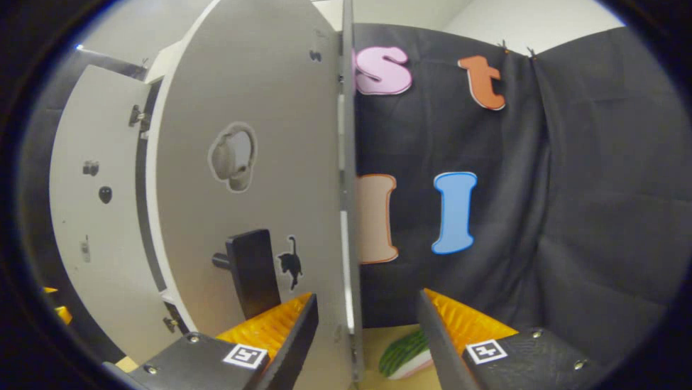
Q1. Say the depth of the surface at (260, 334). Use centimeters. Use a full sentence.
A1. In this image, the depth of the surface at (260, 334) is roughly 8.0cm.

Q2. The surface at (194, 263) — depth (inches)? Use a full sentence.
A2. In camera coordinates, the surface at (194, 263) has a depth of 3.7in.

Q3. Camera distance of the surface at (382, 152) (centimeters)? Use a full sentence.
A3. The depth of the surface at (382, 152) is 70.2cm.

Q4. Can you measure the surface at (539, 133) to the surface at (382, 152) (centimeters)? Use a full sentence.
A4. The segment joining the surface at (539, 133) and the surface at (382, 152) has a length of 70.3cm.

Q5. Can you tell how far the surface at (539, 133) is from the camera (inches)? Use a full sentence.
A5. The range from the camera to the surface at (539, 133) is 26.4in.

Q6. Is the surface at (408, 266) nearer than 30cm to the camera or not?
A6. no

